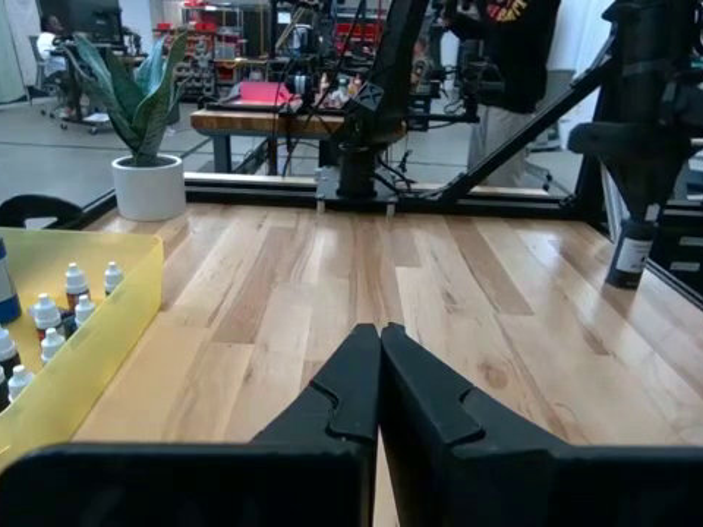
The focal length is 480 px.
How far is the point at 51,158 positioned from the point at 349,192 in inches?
156.42

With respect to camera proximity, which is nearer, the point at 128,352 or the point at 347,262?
the point at 128,352

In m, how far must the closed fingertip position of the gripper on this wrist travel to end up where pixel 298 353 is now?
0.309

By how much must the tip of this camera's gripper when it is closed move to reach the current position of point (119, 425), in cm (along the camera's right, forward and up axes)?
(-16.6, 20.8, -9.1)

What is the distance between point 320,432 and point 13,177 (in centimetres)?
406.6

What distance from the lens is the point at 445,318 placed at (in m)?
0.475

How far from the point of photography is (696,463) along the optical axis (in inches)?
1.41

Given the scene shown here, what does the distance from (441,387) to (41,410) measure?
295 mm

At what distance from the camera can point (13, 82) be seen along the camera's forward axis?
4.431m

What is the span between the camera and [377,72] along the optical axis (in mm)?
677

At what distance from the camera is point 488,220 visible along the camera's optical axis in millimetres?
776

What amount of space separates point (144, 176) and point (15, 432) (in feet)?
1.685

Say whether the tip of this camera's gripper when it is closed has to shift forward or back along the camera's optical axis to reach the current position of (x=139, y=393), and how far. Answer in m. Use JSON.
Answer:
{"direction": "forward", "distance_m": 0.239}

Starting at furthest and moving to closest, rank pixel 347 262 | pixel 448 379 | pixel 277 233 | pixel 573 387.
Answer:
1. pixel 277 233
2. pixel 347 262
3. pixel 573 387
4. pixel 448 379

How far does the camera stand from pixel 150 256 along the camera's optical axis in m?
0.420

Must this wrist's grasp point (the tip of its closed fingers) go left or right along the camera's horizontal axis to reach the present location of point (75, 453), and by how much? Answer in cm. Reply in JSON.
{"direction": "left", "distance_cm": 2.8}

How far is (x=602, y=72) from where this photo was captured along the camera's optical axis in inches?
28.02

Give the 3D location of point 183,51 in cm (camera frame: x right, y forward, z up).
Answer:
(-24.2, 67.7, 30.5)

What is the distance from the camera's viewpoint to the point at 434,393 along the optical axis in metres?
0.072

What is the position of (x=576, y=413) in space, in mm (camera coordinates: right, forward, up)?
(166, 352, -111)

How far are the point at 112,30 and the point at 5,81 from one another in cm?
120.1

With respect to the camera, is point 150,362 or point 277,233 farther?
point 277,233

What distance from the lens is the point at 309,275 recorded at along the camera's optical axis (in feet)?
1.816

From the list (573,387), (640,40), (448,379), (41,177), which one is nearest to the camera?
(448,379)

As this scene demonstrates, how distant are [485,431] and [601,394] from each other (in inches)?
14.54

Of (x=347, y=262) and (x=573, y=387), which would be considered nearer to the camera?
(x=573, y=387)

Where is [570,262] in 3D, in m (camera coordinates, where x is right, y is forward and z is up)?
(0.286, 0.625, 0.001)
